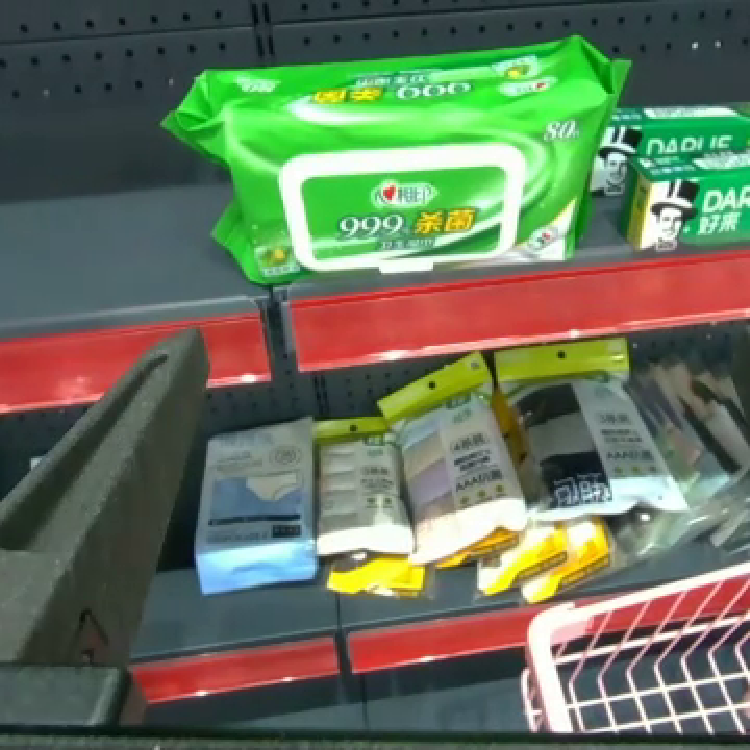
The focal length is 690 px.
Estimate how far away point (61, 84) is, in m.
0.559
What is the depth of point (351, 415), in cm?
82.9
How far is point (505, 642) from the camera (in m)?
0.721
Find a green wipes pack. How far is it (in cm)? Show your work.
Position in the image: (409, 159)
Opposite edges: (392, 58), (412, 270)
Span in the image = √((412 - 392)² + (270 - 58)²) = 213 px
Physical span ≈ 10.7 cm
Depth = focal length × physical span / span in the image = 690 × 10.7 / 213 = 34.7 cm
